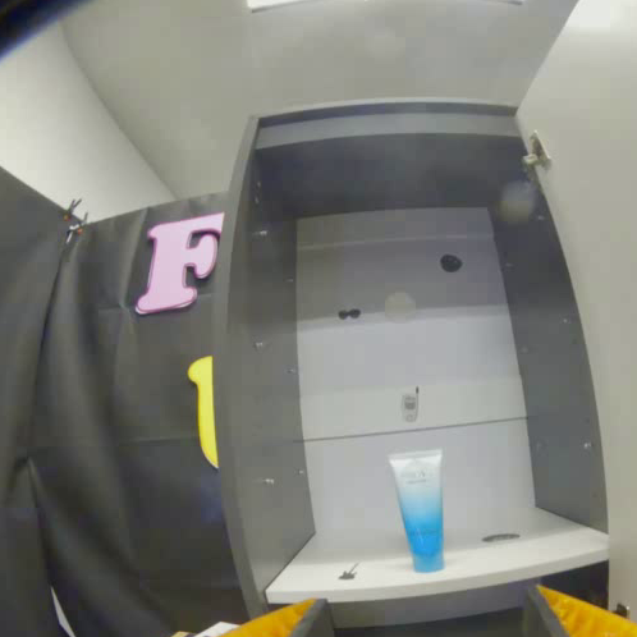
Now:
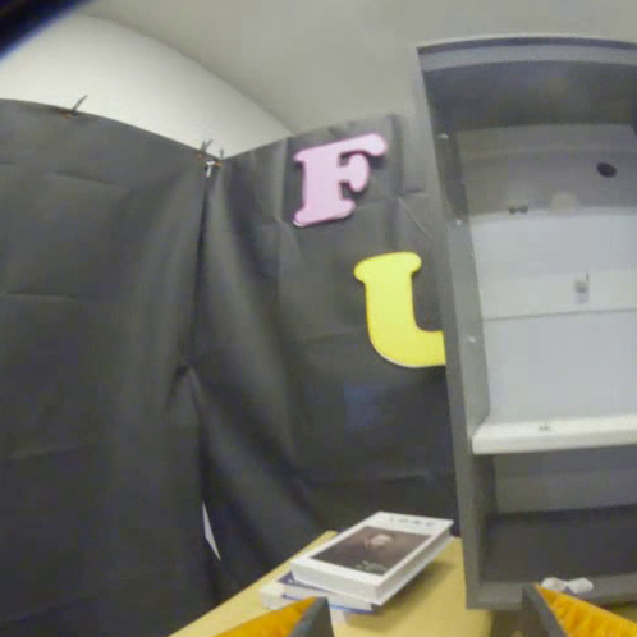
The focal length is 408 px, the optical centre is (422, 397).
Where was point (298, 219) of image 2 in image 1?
[140, 305]
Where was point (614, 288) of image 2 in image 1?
[446, 402]
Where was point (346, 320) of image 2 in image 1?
[177, 424]
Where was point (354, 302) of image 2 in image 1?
[187, 405]
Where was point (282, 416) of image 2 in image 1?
[116, 519]
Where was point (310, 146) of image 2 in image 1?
[166, 220]
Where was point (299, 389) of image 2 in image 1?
[132, 492]
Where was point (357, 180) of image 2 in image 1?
[203, 265]
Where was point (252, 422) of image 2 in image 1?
[89, 523]
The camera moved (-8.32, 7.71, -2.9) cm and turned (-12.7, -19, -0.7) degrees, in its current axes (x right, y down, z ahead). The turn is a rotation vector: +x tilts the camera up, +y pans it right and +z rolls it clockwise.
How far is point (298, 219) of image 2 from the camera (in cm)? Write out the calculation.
Same point in image 1: (140, 305)
Lens distortion: too large to triangulate
Estimated depth ≈ 103.1 cm
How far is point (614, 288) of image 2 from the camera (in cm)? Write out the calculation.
Same point in image 1: (446, 402)
Lens distortion: too large to triangulate
Estimated depth ≈ 63.6 cm
